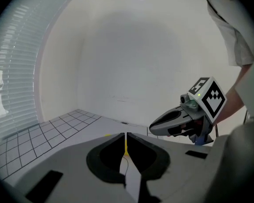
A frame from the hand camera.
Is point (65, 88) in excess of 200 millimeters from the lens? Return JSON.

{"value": true}

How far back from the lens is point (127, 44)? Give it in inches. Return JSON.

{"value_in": 12.5}

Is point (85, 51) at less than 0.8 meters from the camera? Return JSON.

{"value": true}

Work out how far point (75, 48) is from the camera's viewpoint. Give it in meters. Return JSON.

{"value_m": 0.325}

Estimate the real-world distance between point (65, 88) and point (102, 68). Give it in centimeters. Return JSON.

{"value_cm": 27.8}

